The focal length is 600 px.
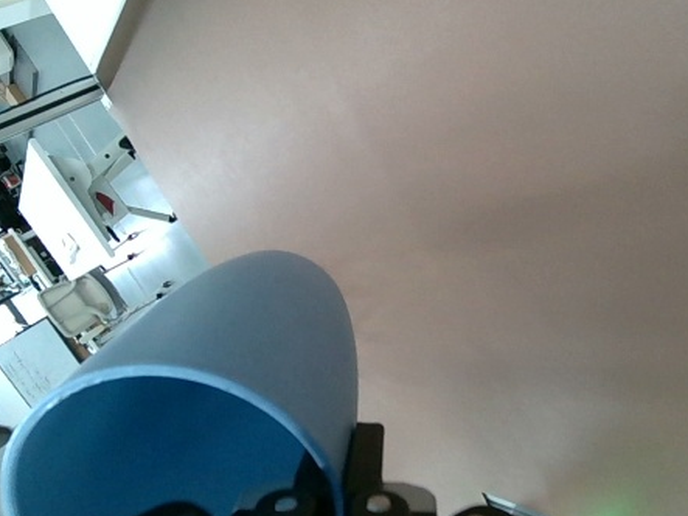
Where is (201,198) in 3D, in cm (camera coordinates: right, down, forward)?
(-28.4, -12.0, 122.5)

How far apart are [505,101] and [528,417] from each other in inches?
16.97

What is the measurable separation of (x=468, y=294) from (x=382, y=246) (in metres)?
0.14

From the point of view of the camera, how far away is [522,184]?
1.768 feet

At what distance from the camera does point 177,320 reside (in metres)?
0.15

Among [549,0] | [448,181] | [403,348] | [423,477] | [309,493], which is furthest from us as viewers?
[423,477]

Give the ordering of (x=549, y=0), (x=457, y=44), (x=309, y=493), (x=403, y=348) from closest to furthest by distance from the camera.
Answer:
(x=309, y=493) → (x=549, y=0) → (x=457, y=44) → (x=403, y=348)

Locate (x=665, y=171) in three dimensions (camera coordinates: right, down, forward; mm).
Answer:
(237, -63, 423)

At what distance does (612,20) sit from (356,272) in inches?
21.77

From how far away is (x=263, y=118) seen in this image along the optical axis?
0.84 metres

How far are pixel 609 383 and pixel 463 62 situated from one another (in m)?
0.35

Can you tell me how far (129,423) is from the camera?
0.602 feet

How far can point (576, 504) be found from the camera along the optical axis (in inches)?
30.85

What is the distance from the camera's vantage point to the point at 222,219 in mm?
1199

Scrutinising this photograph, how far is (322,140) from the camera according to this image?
75.8cm

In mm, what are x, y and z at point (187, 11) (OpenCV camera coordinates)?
(-217, -343, 842)

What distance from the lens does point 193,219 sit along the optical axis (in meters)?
1.34

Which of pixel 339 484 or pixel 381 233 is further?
pixel 381 233

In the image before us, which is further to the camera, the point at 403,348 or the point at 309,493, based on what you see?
the point at 403,348

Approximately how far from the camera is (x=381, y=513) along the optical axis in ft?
0.38

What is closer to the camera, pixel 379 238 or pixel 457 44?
pixel 457 44

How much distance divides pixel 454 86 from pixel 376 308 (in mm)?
436

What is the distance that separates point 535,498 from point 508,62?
0.65 meters
